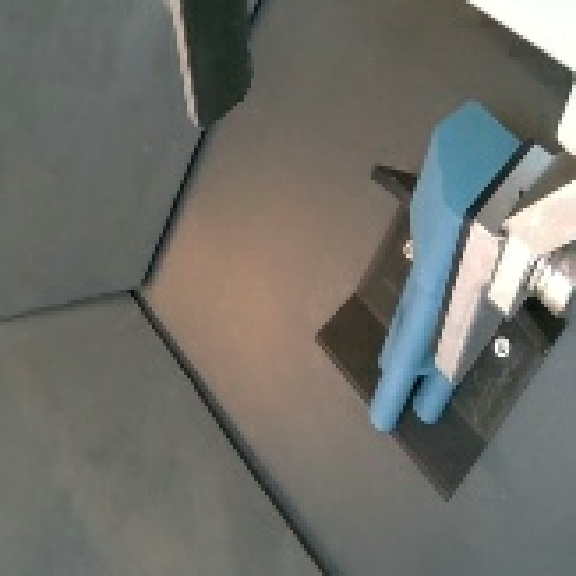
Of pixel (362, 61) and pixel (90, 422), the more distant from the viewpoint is pixel (90, 422).
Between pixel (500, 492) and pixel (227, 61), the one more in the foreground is pixel (227, 61).
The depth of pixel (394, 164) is 38.6 cm.
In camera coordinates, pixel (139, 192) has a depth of 48.2 cm.
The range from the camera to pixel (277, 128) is 43.5 cm.
